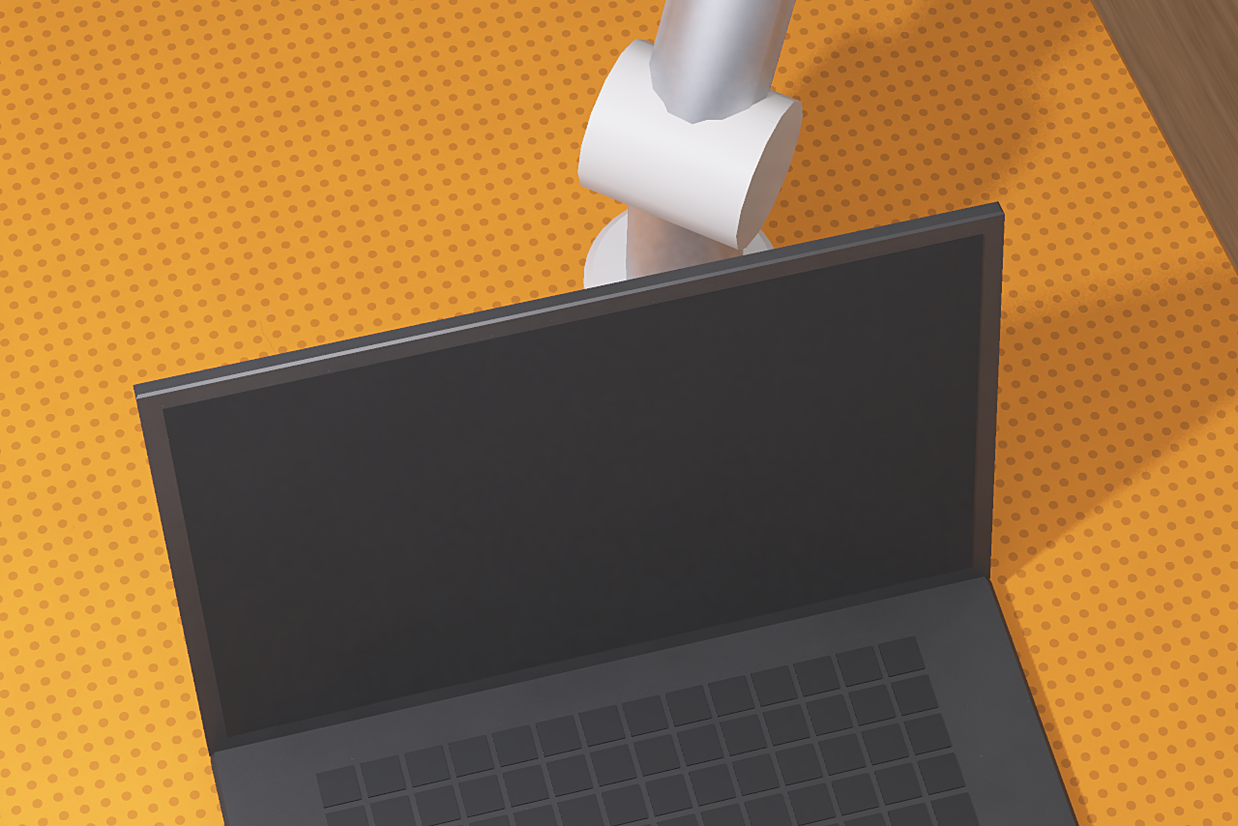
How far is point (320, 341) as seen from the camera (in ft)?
5.221

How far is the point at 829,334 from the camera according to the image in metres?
1.393

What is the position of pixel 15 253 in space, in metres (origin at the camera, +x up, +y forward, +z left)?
(0.074, 1.613, 0.279)

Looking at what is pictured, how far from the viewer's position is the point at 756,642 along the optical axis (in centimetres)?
150.3

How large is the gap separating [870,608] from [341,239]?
12.17 inches

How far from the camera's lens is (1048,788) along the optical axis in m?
1.470

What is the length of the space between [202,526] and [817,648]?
0.285 m

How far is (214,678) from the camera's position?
4.726ft

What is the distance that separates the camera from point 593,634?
1.481m

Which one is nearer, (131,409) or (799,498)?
(799,498)

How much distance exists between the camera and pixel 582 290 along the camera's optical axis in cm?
135.2

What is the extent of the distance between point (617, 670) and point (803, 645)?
0.081m

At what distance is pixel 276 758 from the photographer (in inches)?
57.90

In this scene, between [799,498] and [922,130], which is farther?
[922,130]

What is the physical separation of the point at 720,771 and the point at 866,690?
7.4cm

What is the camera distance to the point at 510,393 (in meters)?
1.370

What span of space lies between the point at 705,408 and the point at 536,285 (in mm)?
225

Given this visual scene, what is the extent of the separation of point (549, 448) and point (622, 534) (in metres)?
0.065

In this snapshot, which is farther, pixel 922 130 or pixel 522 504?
pixel 922 130

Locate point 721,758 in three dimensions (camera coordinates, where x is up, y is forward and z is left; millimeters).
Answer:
(-146, 1474, -43)

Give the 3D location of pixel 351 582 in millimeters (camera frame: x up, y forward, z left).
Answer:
(-69, 1421, 109)
